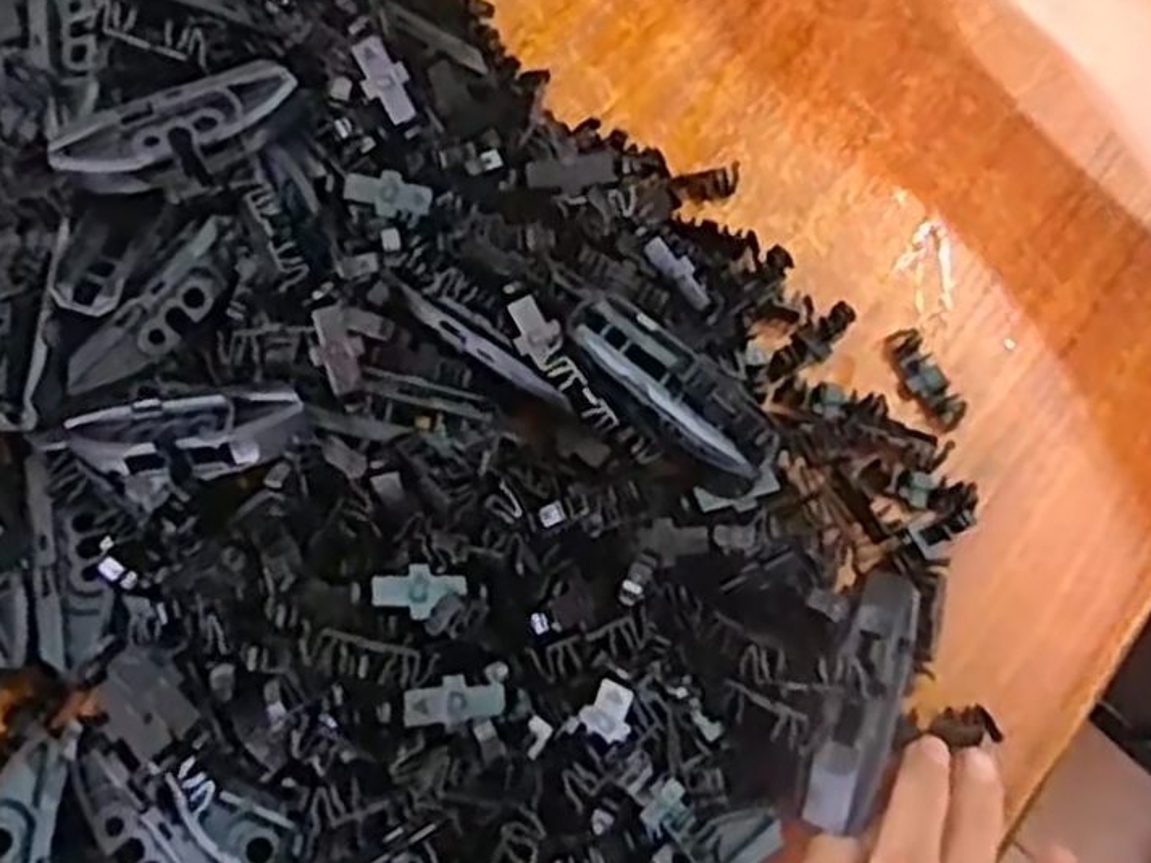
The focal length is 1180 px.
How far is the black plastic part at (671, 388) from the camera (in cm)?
34.8
